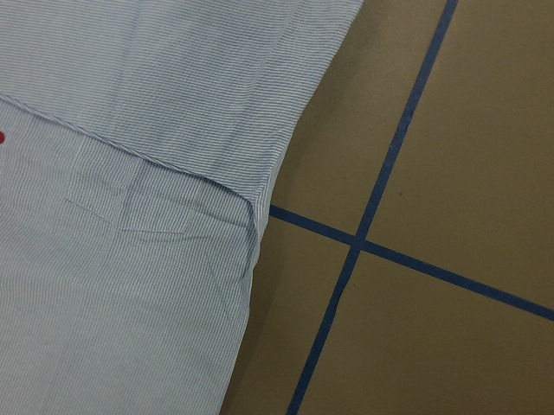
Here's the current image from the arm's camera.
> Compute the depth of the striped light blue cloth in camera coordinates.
35.7 cm
